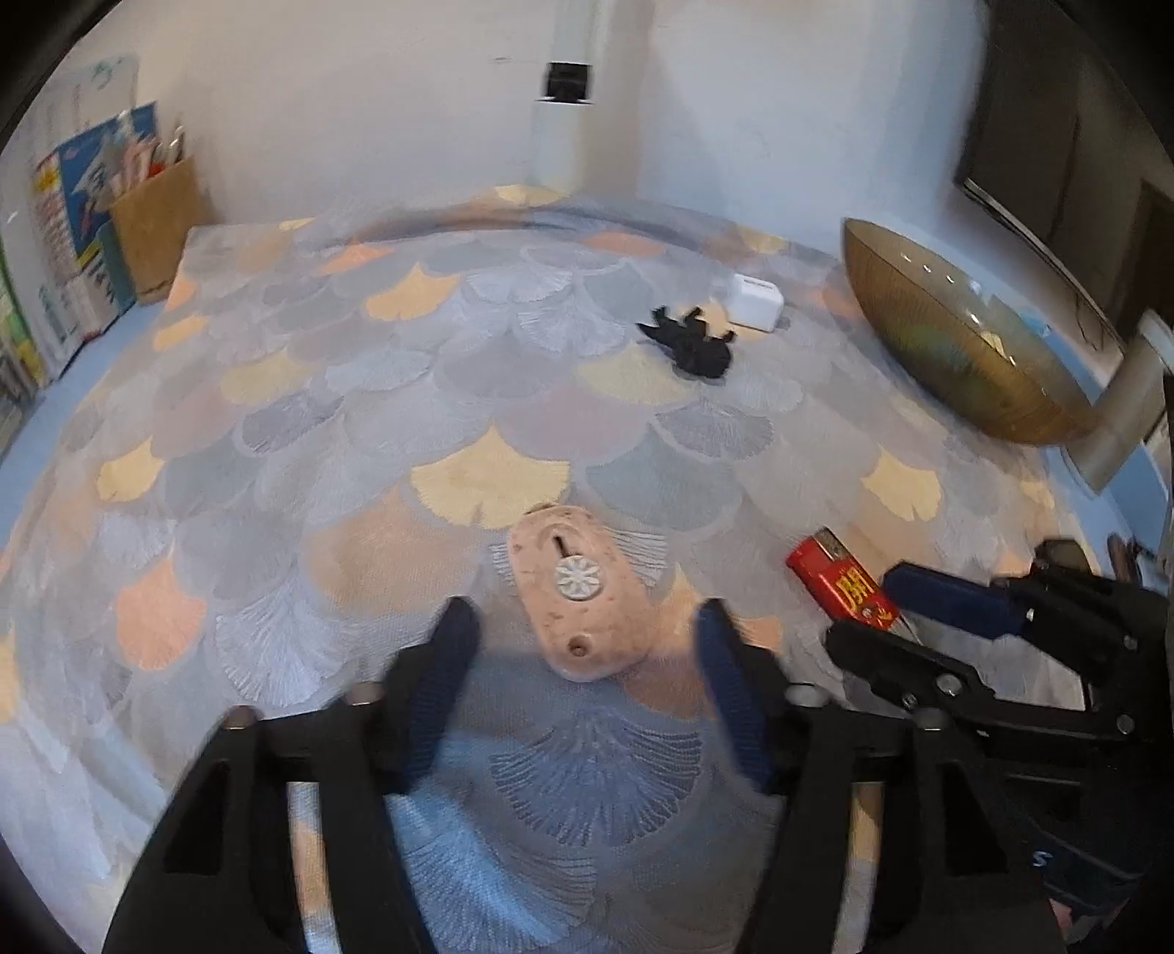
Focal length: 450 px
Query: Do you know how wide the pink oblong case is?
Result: Close to 3 cm.
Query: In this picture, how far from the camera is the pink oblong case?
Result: Its depth is about 13 cm.
